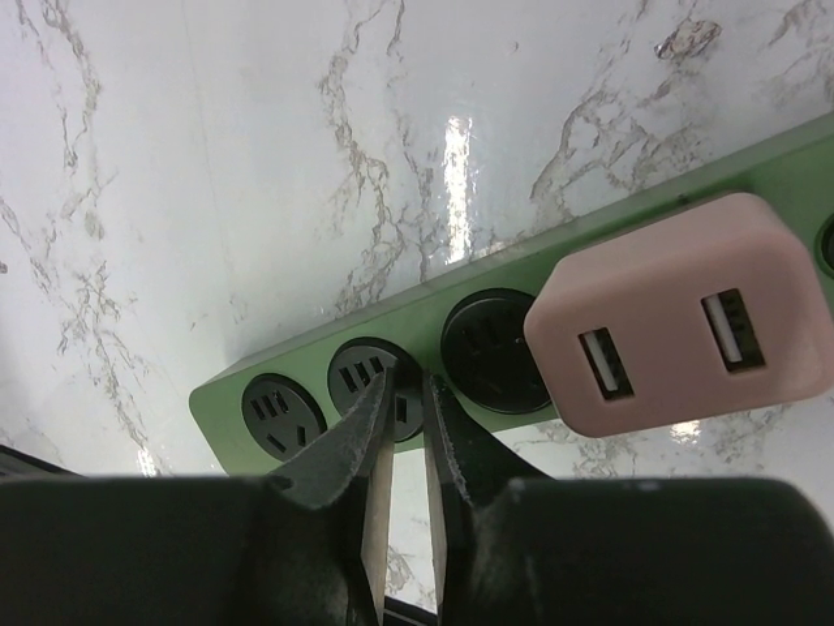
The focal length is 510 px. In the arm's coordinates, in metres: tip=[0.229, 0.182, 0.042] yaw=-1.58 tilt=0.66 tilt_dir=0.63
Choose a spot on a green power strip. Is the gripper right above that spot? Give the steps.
Green power strip: pixel (394, 335)
Where the gripper would land: (413, 380)
Offset right in the image ~ -0.007 m
Offset up in the image ~ 0.012 m
Image right, in the arm's axes = (cos(yaw), sin(yaw)) = (cos(-1.58), sin(-1.58)) = (-0.009, -1.000)
Image up, in the arm's axes = (-sin(yaw), cos(yaw)) = (1.000, -0.009)
Move = offset right * image right + offset up * image up = -0.007 * (-0.009, -1.000) + 0.012 * (1.000, -0.009) = (0.012, 0.007) m
Goal = tip + move = (0.229, 0.182) + (0.012, 0.007) = (0.241, 0.189) m
Length of the move = sqrt(0.012**2 + 0.007**2) = 0.014 m
Lined up (within 0.02 m)? 0.014 < 0.02, so yes
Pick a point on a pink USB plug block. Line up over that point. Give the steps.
Pink USB plug block: pixel (678, 331)
Where the gripper would land: (413, 380)
Offset right in the image ~ 0.064 m
Offset up in the image ~ 0.043 m
Image right, in the arm's axes = (cos(yaw), sin(yaw)) = (cos(-1.58), sin(-1.58)) = (-0.009, -1.000)
Image up, in the arm's axes = (-sin(yaw), cos(yaw)) = (1.000, -0.009)
Move = offset right * image right + offset up * image up = 0.064 * (-0.009, -1.000) + 0.043 * (1.000, -0.009) = (0.042, -0.064) m
Goal = tip + move = (0.229, 0.182) + (0.042, -0.064) = (0.271, 0.118) m
Length of the move = sqrt(0.042**2 + (-0.064)**2) = 0.077 m
Lined up to begin with (within 0.02 m)? 0.077 >= 0.02, so no
